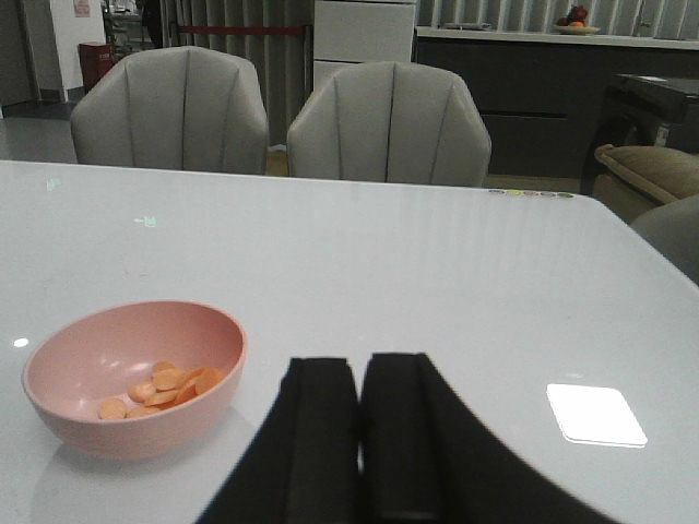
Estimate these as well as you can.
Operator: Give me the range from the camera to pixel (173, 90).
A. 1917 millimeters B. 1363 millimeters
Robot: B
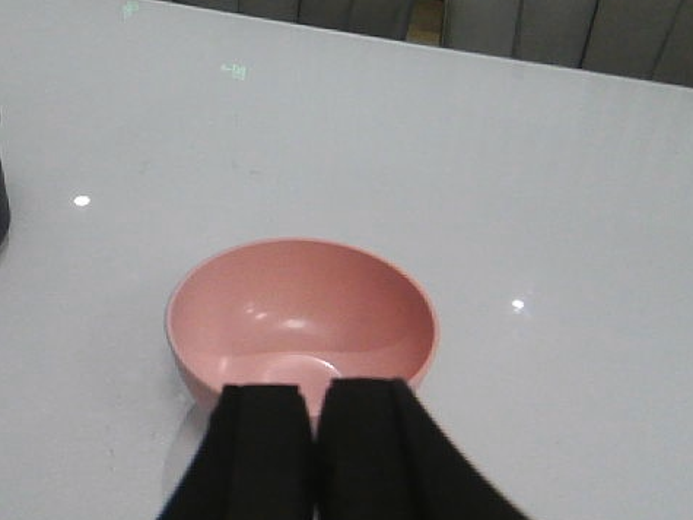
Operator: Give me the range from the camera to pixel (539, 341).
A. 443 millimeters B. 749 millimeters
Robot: A
